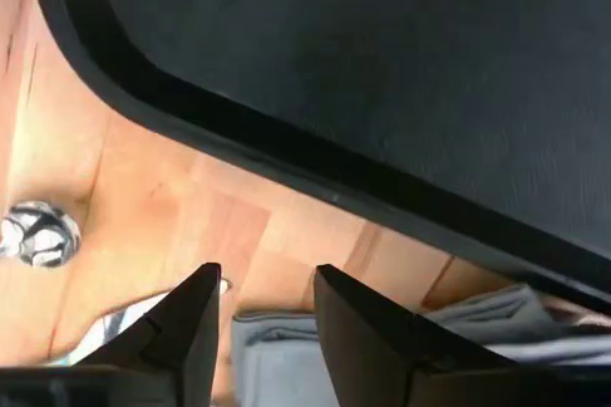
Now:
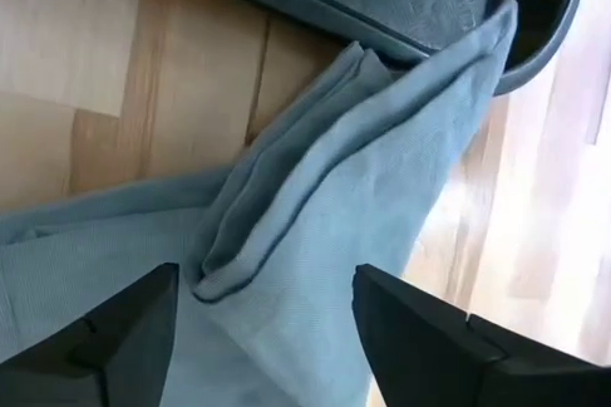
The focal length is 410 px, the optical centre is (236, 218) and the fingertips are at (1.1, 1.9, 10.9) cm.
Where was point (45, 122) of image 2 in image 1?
[296, 271]
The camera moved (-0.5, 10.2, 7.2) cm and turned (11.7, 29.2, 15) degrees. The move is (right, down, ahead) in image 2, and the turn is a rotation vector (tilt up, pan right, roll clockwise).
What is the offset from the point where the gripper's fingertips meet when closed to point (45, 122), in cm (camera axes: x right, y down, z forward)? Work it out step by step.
Same point in image 1: (296, 271)
Lens distortion: small
With the camera's turn undone = (296, 271) rotated by (-11.7, -29.2, -15) degrees = (105, 376)
Parallax in y = 376 - 122 = 254 px
Pixels from centre = 376 - 218 = 158 px
Depth = (focal length × move down - pixels from centre × move ahead) / parallax = (410 × 10.2 - 158 × 7.2) / 254 = (4182 - 1137.6) / 254 = 3044.4 / 254 = 12.0 cm
Right of the camera = (x - centre x) × depth / focal length = (45 - 236) × 12.0 / 410 = -5.6 cm
Down from the camera = (y - centre y) × depth / focal length = (122 - 218) × 12.0 / 410 = -2.8 cm
From the fingertips = (right, down, depth) - fingertips = (-5.6, -2.8, 12.0) - (1.1, 1.9, 10.9) = (-6.7, -4.7, 1.1) cm
Would closing now pinch that exact spot? no
